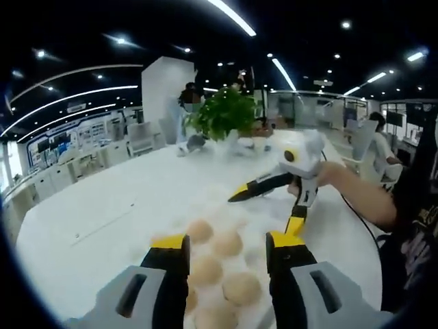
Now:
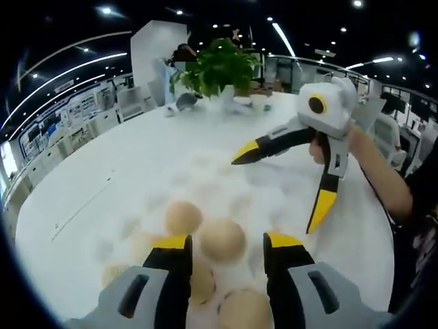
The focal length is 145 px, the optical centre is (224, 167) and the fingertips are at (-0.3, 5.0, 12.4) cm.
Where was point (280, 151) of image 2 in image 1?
[266, 192]
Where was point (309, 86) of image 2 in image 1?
[285, 139]
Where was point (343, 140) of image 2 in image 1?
[313, 179]
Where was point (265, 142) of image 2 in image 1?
[254, 185]
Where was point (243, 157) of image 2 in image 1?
[237, 196]
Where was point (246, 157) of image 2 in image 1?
[239, 196]
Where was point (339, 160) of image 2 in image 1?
[308, 195]
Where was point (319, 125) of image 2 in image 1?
[294, 170]
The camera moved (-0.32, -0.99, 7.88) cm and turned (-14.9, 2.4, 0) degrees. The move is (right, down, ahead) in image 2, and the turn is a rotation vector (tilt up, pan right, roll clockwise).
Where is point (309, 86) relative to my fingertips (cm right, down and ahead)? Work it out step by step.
Same point in image 1: (285, 139)
Lens distortion: too large to triangulate
Depth by eye ≈ 13.7 cm
Right of the camera ≈ 10.6 cm
Down from the camera ≈ -10.2 cm
Offset = (right, down, depth) - fingertips = (10.6, -10.2, 13.7) - (-0.3, 5.0, 12.4) = (10.9, -15.2, 1.3) cm
Would the fingertips close on that exact spot? no
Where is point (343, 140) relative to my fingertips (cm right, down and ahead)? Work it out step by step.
Same point in image 1: (313, 179)
Lens distortion: too large to triangulate
Depth by eye ≈ 14.0 cm
Right of the camera ≈ 15.5 cm
Down from the camera ≈ -3.5 cm
Offset = (right, down, depth) - fingertips = (15.5, -3.5, 14.0) - (-0.3, 5.0, 12.4) = (15.8, -8.5, 1.6) cm
Would the fingertips close on that exact spot? no
